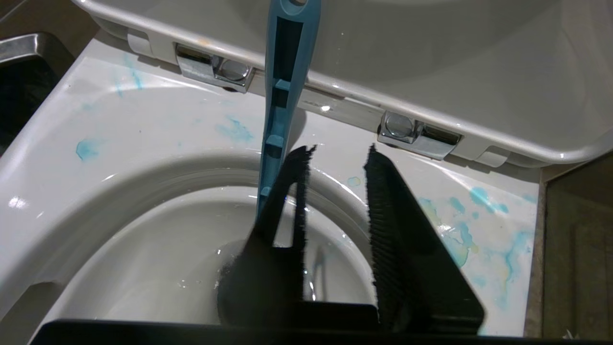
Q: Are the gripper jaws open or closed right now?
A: The gripper jaws are open, with a gap between them.
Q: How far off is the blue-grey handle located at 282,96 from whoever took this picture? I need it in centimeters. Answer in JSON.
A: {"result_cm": 18.9}
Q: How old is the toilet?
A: can't tell from the photo
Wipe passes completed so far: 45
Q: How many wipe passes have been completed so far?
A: 45 wipe passes have been completed so far.
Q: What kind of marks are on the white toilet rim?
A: light blue splotches
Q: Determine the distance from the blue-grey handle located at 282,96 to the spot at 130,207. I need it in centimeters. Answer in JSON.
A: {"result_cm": 16.6}
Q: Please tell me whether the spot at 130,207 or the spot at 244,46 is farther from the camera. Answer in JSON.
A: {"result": "spot at 130,207"}
